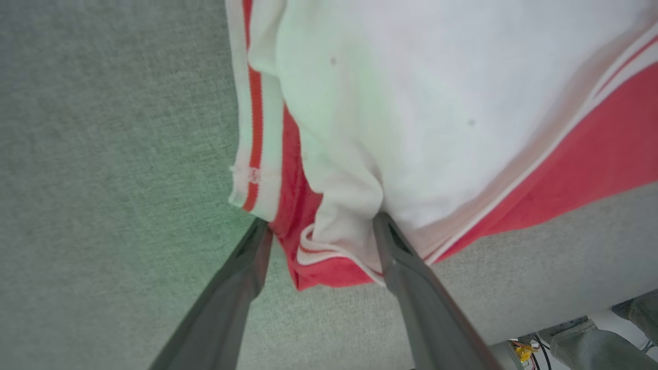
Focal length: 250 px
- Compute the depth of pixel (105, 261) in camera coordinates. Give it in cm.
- 9.8cm, roughly.
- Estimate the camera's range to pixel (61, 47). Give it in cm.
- 7.0cm, roughly.
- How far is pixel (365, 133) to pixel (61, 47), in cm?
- I'd say 9.7cm.
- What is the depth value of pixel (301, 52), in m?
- 0.070m.
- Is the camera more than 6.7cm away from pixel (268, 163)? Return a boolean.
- true
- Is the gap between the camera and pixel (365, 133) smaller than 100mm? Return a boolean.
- true
